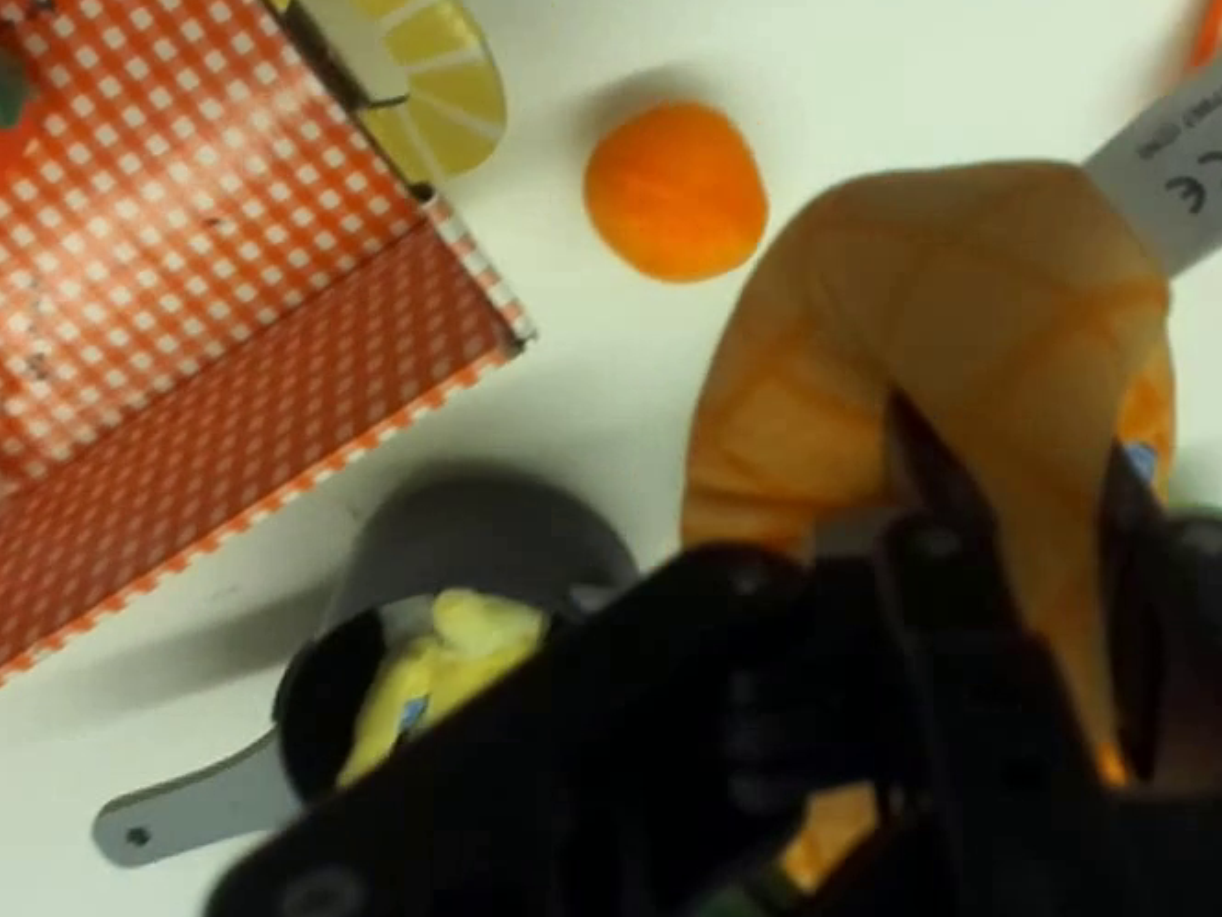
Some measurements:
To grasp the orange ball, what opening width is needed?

5.3 centimetres.

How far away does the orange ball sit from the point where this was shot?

39.7 centimetres.

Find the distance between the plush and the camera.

15.7 centimetres.

